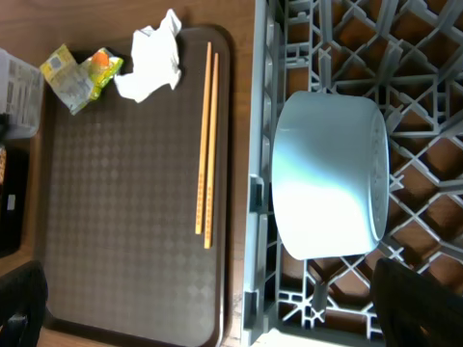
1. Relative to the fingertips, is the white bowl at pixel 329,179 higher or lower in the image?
higher
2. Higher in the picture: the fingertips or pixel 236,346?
the fingertips
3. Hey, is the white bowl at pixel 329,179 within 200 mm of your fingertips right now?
yes
